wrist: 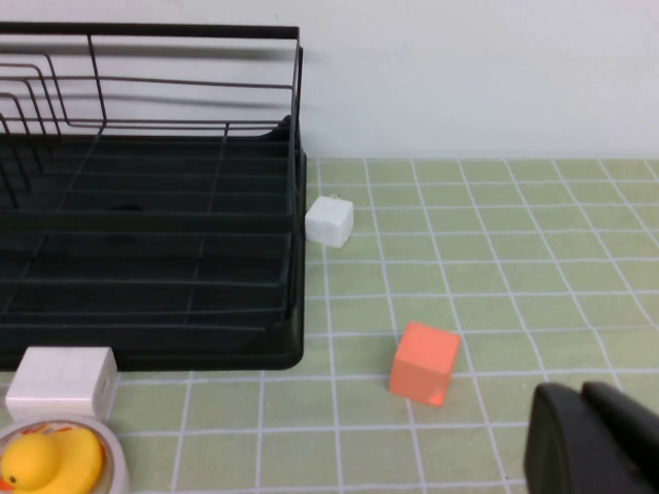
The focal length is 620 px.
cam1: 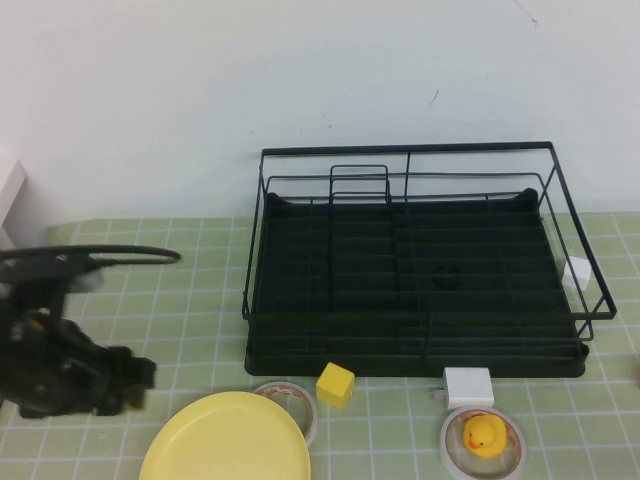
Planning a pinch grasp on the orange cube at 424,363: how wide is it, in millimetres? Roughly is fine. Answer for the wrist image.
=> Best guess: 35 mm.
